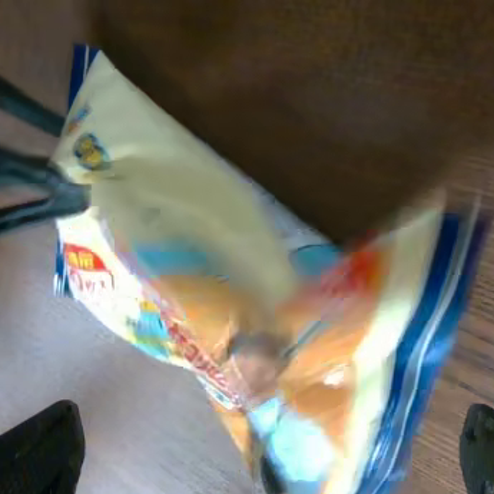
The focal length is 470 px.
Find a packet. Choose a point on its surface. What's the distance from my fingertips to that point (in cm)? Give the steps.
Where the fingertips would meet: at (269, 426), depth ≈ 9.5 cm
Packet: at (308, 328), depth ≈ 16.8 cm
Forward = object depth - fingertip depth = 16.8 - 9.5 = 7.3 cm
Right of the fingertips ≈ 1.4 cm
Down from the fingertips ≈ -0.9 cm
Distance = sqrt(forward^2 + right^2 + down^2) = sqrt(7.3^2 + 1.4^2 + (-0.9)^2) = 7.5 cm
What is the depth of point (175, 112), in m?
0.223
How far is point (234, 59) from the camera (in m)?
0.198
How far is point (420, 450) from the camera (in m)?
0.184
